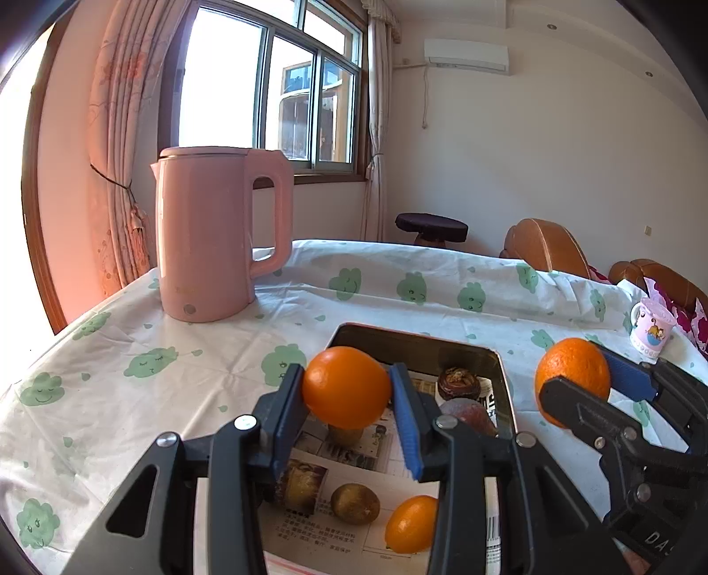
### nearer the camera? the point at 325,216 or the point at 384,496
The point at 384,496 is closest.

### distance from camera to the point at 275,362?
25.6 cm or so.

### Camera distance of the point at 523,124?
That's 162.5 cm.

